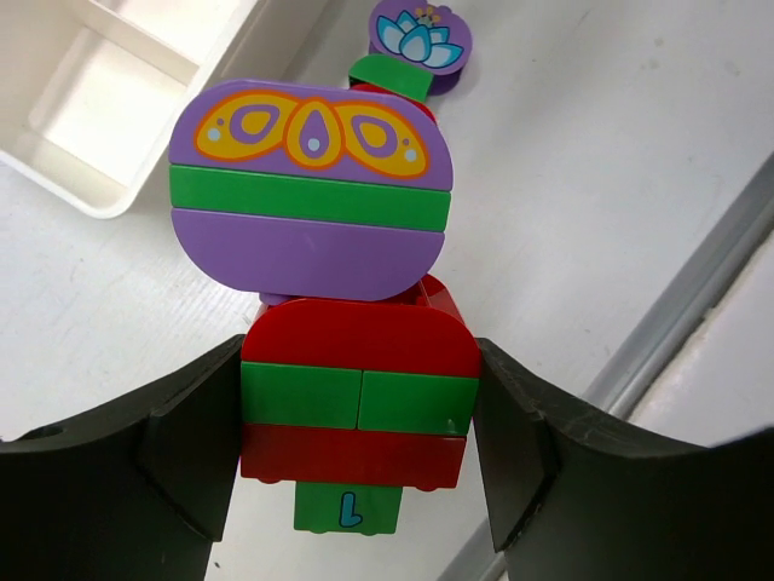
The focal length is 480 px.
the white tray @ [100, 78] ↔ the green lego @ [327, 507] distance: 30.6 centimeters
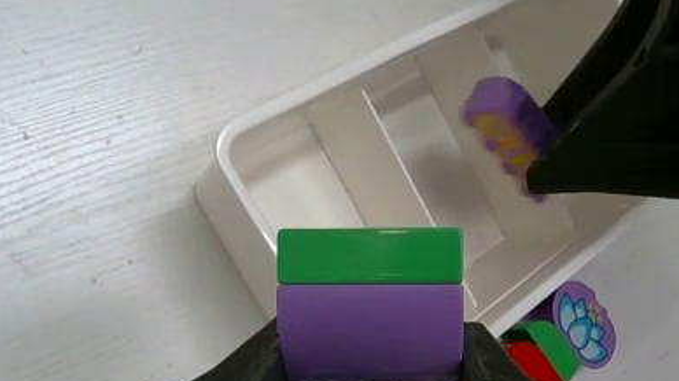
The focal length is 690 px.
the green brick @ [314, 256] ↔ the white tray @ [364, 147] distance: 24.3 centimeters
